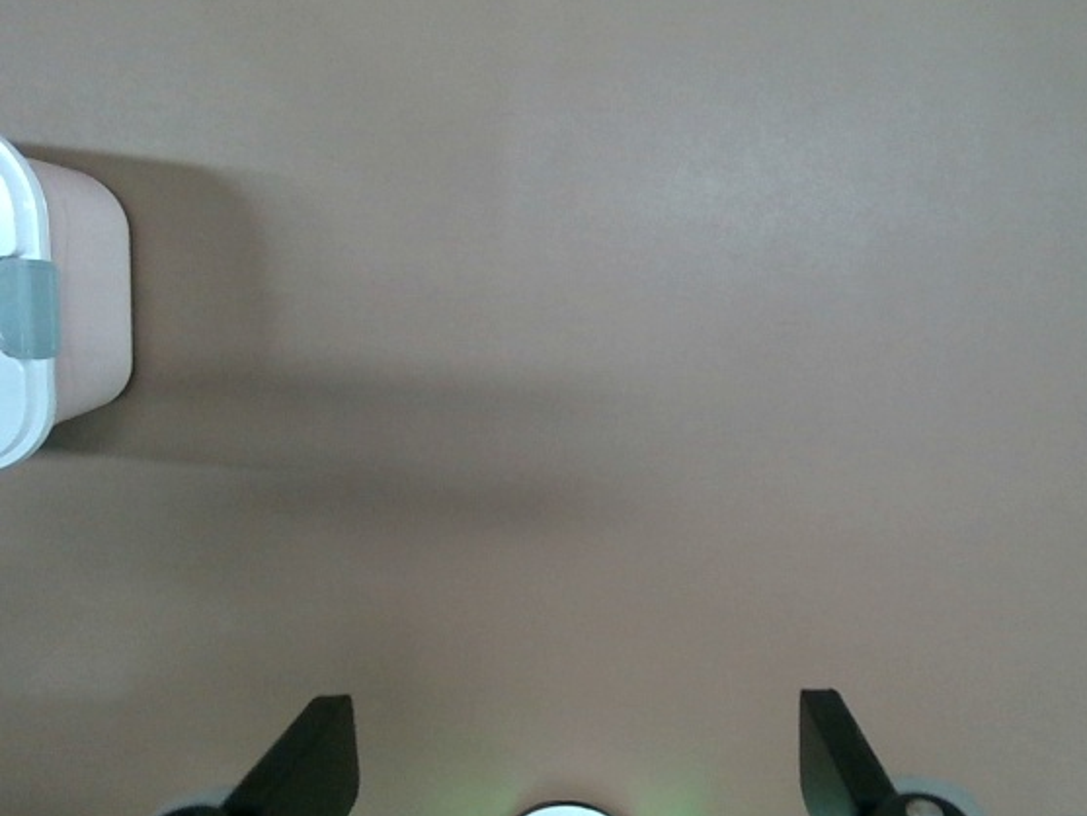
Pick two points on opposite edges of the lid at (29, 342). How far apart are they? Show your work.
Actual size ≈ 19.2 cm
Edges: (29, 168), (29, 453)
Size in the image = 453 − 168 = 285 px
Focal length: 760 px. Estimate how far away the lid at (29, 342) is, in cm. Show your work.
Depth = focal length × actual size ÷ size in the image = 760 × 19.2 ÷ 285 = 51.2 cm
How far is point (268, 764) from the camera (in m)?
0.12
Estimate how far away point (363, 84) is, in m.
0.60
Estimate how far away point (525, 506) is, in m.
0.68
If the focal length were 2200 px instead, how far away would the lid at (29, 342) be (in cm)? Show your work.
Depth = focal length × actual size ÷ size in the image = 2200 × 19.2 ÷ 285 = 148.2 cm
